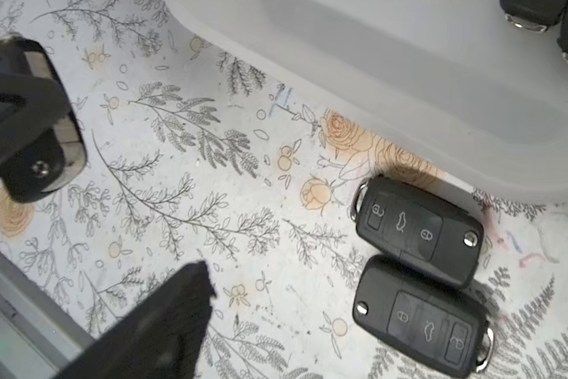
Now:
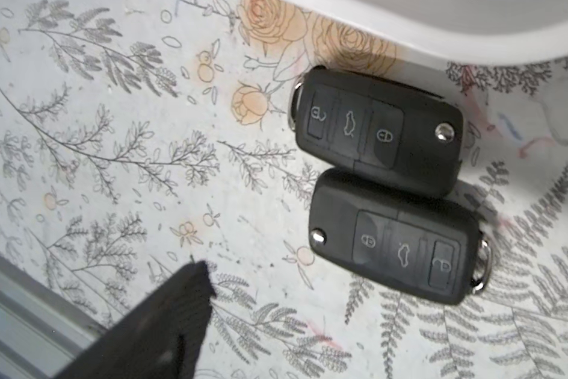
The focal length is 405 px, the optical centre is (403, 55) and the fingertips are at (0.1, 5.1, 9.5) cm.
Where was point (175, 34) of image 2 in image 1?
[266, 129]
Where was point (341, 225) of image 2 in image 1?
[382, 301]
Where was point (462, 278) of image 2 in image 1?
[471, 356]
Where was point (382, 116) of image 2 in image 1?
[426, 219]
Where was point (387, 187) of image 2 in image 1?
[423, 275]
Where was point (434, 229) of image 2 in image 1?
[455, 312]
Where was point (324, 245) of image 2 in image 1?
[365, 316]
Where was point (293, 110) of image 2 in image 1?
[356, 204]
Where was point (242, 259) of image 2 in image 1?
[282, 324]
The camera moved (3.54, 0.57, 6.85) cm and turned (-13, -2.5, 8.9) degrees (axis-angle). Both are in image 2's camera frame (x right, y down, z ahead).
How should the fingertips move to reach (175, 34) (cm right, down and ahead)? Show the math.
Match in image 1: (266, 129)
Lens distortion: small
Corrected for the turn = (266, 129) rotated by (13, 2.5, -8.9) degrees = (294, 54)
Shift in x = 294 − 175 = 119 px
Pixels from centre = 294 − 403 = -109 px
Depth = (focal length × move right − pixels from centre × move ahead) / shift = (405 × 3.54 − (-109) × 6.85) / 119 = (1433.7 − (-746.65)) / 119 = 2180.35 / 119 = 18.3 cm
Right of the camera = (x − centre x) × depth / focal length = (175 − 403) × 18.3 / 405 = -10.3 cm
Down from the camera = (y − centre y) × depth / focal length = (34 − 55) × 18.3 / 405 = -0.9 cm
From the fingertips = (right, down, depth) − fingertips = (-10.3, -0.9, 18.3) − (0.1, 5.1, 9.5) = (-10.4, -6.0, 8.8) cm
Would closing now pinch that exact spot? no
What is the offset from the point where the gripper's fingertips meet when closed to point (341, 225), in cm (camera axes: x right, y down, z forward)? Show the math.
Match in image 1: (382, 301)
Lens distortion: small
Corrected for the turn = (382, 301) rotated by (13, 2.5, -8.9) degrees = (429, 188)
Shift in x = 429 − 341 = 88 px
Pixels from centre = 429 − 403 = 26 px
Depth = (focal length × move right − pixels from centre × move ahead) / shift = (405 × 3.54 − 26 × 6.85) / 88 = (1433.7 − 178.1) / 88 = 1255.6 / 88 = 14.3 cm
Right of the camera ≈ -2.2 cm
Down from the camera ≈ 5.5 cm
From the fingertips = (right, down, depth) − fingertips = (-2.2, 5.5, 14.3) − (0.1, 5.1, 9.5) = (-2.3, 0.4, 4.8) cm
Would closing now pinch that exact spot? no
